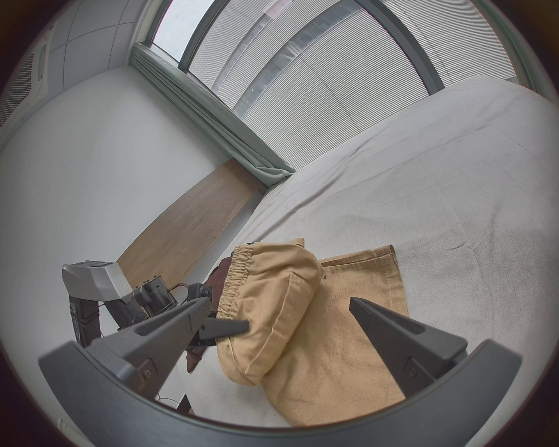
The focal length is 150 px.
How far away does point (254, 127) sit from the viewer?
1.153m

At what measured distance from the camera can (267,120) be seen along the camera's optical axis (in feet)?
3.546

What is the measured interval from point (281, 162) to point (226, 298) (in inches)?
48.76

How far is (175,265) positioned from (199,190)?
22.26 inches

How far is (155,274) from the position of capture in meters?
0.685

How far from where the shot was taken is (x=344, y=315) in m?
0.197

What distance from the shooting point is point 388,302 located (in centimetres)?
16.0

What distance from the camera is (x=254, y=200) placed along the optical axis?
1361 millimetres

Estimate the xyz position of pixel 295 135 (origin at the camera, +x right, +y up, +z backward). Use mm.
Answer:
(130, 707, -1093)

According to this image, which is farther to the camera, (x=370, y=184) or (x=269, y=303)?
(x=370, y=184)

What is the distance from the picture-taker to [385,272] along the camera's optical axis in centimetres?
18.8

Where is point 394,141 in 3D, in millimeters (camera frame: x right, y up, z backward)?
(436, 308, -435)

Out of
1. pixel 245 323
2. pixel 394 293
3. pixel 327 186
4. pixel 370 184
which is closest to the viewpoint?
pixel 245 323

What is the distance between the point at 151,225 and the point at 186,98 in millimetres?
1160

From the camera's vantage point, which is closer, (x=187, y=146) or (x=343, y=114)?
(x=343, y=114)

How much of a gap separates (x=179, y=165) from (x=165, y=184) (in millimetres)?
203

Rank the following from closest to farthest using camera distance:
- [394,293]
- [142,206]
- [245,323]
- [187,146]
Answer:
[245,323]
[394,293]
[142,206]
[187,146]

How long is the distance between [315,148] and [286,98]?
0.445m

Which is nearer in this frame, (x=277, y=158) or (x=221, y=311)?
(x=221, y=311)

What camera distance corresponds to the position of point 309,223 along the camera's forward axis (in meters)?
0.479

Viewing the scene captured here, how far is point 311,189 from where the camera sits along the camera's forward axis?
682 millimetres

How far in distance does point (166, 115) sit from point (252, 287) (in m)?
1.723

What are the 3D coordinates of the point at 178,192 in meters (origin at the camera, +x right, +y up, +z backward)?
(-0.728, 0.226, -0.957)
